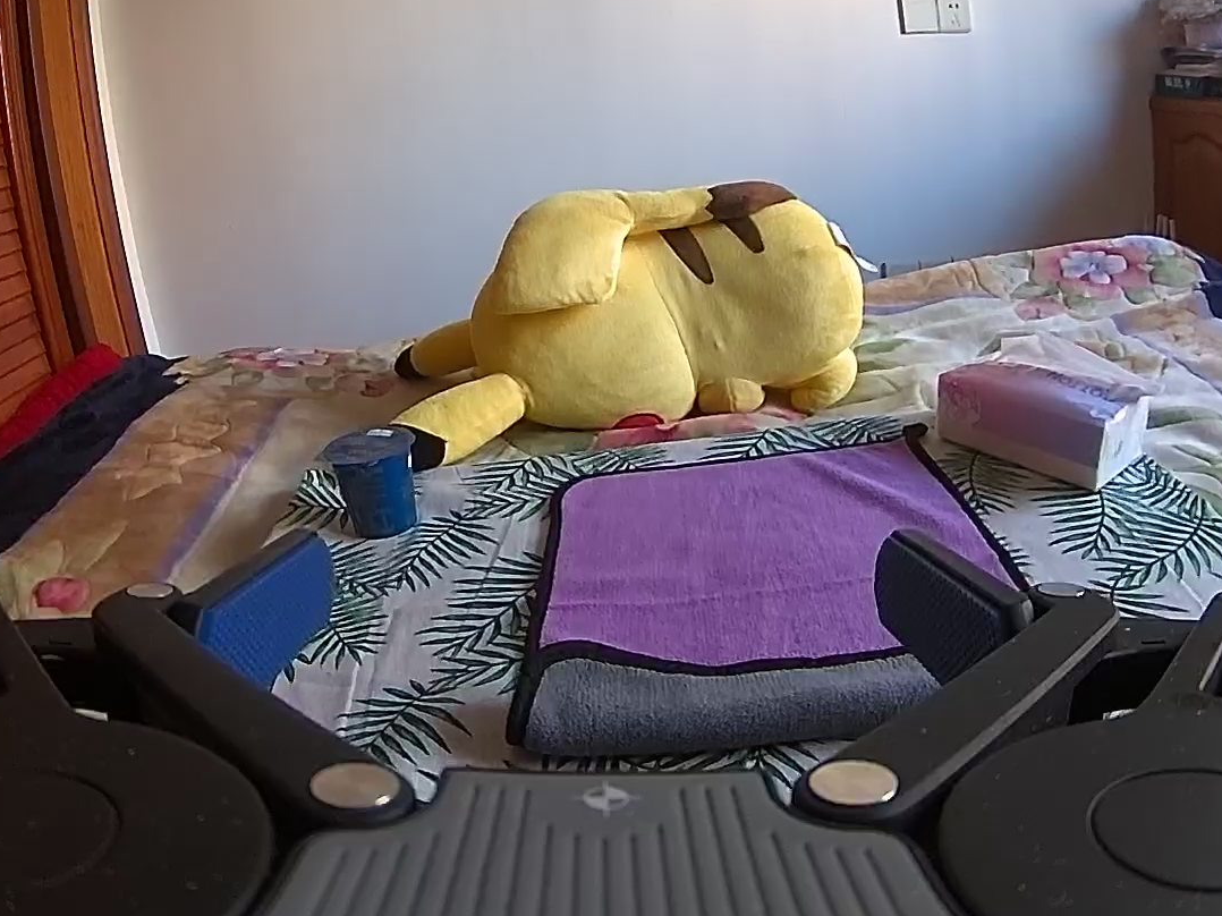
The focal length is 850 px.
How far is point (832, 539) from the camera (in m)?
0.522
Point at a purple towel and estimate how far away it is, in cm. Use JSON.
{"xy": [705, 608], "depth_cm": 46.7}
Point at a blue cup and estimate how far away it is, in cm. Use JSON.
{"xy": [372, 465], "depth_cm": 57.4}
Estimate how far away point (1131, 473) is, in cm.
54.1
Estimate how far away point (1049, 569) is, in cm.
45.2
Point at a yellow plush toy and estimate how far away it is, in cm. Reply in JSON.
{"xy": [617, 306], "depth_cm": 77.3}
